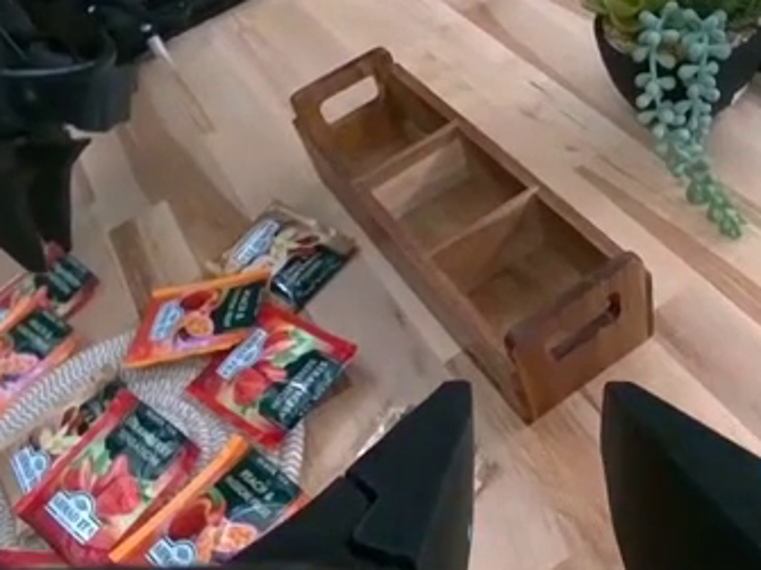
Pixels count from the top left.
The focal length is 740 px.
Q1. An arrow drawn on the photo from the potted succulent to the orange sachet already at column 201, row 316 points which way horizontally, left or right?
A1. Left.

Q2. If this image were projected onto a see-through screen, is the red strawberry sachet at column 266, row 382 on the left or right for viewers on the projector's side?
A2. Left.

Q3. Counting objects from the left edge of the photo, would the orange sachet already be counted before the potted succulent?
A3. Yes.

